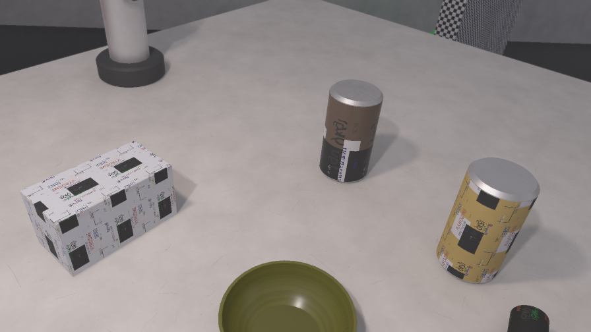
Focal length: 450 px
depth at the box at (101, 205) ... 42.6 centimetres.
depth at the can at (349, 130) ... 53.9 centimetres.
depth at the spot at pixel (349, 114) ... 52.7 centimetres.
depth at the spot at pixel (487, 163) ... 43.7 centimetres.
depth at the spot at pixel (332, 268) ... 47.3 centimetres.
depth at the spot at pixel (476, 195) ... 41.6 centimetres.
